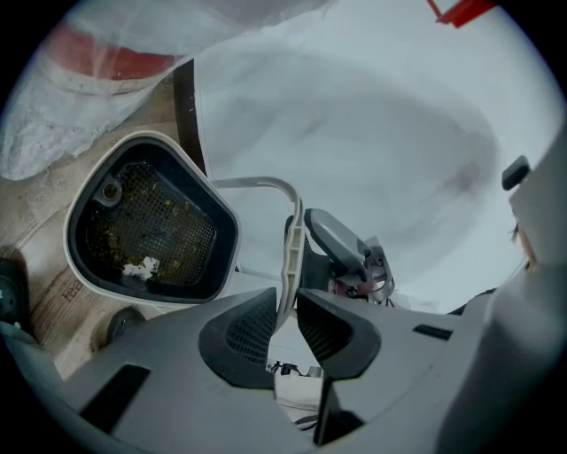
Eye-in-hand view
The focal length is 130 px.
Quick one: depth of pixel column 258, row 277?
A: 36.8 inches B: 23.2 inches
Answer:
B: 23.2 inches
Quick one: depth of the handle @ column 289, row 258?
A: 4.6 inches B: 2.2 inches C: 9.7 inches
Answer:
A: 4.6 inches
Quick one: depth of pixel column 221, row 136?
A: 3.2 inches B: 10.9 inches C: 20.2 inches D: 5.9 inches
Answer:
B: 10.9 inches
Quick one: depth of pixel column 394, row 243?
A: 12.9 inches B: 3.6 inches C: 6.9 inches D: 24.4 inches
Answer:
A: 12.9 inches
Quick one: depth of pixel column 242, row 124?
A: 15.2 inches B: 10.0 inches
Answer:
B: 10.0 inches
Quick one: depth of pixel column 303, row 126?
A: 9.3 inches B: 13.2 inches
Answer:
A: 9.3 inches
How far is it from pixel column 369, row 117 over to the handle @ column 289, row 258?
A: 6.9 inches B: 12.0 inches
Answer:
B: 12.0 inches
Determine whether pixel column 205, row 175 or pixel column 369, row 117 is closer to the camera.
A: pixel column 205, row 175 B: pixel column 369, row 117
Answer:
B: pixel column 369, row 117
